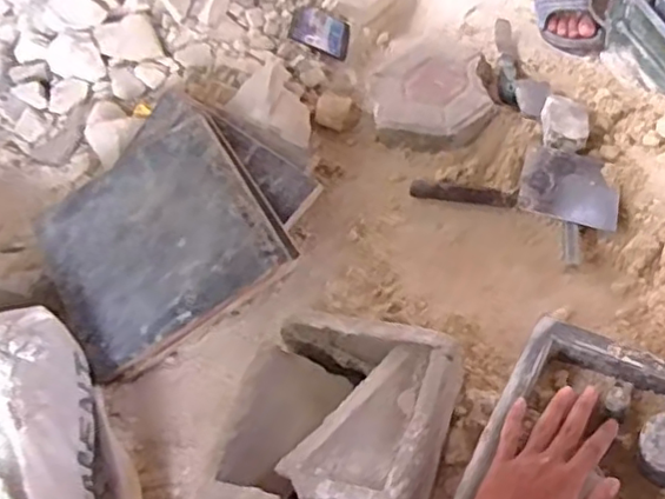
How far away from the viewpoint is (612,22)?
38.24 inches

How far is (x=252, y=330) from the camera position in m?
0.920

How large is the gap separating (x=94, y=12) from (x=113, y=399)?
24.19 inches

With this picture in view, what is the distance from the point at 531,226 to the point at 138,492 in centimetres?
54.2

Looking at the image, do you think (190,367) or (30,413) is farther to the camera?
(190,367)

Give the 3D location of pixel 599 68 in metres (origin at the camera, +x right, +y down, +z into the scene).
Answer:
(0.413, -0.282, 1.013)

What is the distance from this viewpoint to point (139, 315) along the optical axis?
0.903 meters

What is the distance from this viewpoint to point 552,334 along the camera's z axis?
663 mm

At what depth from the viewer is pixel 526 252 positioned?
2.835 feet

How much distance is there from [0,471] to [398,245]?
47.6cm

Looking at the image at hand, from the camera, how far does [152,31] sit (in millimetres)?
1179

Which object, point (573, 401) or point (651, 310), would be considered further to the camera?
point (651, 310)

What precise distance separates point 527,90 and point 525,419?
0.553 metres

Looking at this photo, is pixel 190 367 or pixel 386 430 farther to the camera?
pixel 190 367

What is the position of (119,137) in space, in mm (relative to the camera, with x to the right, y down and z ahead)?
(-277, -155, 1070)

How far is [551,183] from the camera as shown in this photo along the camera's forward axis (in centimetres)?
86.3

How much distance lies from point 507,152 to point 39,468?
646 millimetres

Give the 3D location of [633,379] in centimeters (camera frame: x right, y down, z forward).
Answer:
(29.5, 12.9, 63.0)

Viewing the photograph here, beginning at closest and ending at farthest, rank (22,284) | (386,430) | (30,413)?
(386,430) → (30,413) → (22,284)

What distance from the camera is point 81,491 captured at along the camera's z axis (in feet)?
2.516

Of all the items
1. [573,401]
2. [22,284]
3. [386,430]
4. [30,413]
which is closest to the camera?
[573,401]

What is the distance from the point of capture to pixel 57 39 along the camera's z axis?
118.1cm

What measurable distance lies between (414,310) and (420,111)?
309 mm
